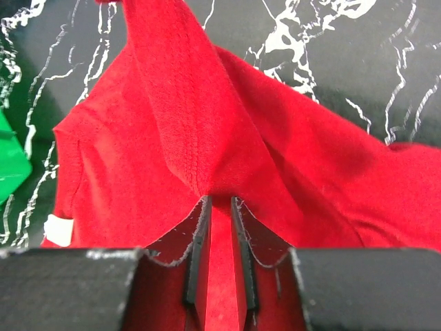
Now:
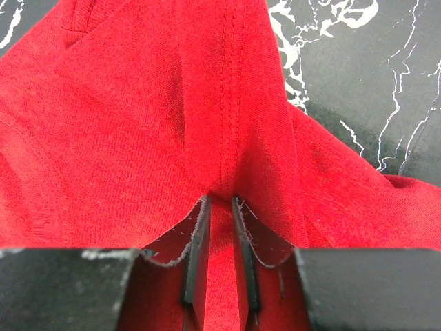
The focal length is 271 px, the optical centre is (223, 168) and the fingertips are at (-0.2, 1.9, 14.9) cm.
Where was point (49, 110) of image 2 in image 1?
[123, 115]
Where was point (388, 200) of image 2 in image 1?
[390, 168]
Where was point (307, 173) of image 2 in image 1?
[314, 152]
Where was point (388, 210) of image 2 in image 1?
[392, 177]
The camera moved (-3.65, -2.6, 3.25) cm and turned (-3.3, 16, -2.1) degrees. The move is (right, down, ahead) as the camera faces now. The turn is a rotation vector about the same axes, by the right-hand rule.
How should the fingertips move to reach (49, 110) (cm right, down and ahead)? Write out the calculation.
Same point in image 1: (123, 115)
Lens distortion: small
Without the rotation = (123, 115) rotated by (3.3, -16, 2.1) degrees = (25, 82)
Shift in y = 82 - 110 = -28 px
Pixels from centre = 82 - 168 = -86 px
Depth = (focal length × move down - pixels from centre × move ahead) / shift = (271 × (-2.6) - (-86) × 3.25) / (-28) = (-704.6 - (-279.5)) / (-28) = -425.1 / (-28) = 15.2 cm
Right of the camera = (x - centre x) × depth / focal length = (49 - 223) × 15.2 / 271 = -9.8 cm
Down from the camera = (y - centre y) × depth / focal length = (110 - 168) × 15.2 / 271 = -3.3 cm
From the fingertips = (right, down, depth) - fingertips = (-9.8, -3.3, 15.2) - (-0.2, 1.9, 14.9) = (-9.6, -5.2, 0.3) cm
Between the fingers? no
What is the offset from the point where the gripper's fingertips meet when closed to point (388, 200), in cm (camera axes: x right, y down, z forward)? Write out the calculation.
Same point in image 1: (390, 168)
Lens distortion: small
Without the rotation = (390, 168) rotated by (3.3, -16, 2.1) degrees = (299, 157)
Shift in x = 299 - 388 = -89 px
Pixels from centre = 299 - 223 = 76 px
Depth = (focal length × move right - pixels from centre × move ahead) / shift = (271 × (-3.65) - 76 × 3.25) / (-89) = (-989.15 - 247) / (-89) = -1236.15 / (-89) = 13.9 cm
Right of the camera = (x - centre x) × depth / focal length = (388 - 223) × 13.9 / 271 = 8.5 cm
Down from the camera = (y - centre y) × depth / focal length = (200 - 168) × 13.9 / 271 = 1.6 cm
From the fingertips = (right, down, depth) - fingertips = (8.5, 1.6, 13.9) - (-0.2, 1.9, 14.9) = (8.7, -0.3, -1.0) cm
Between the fingers? no
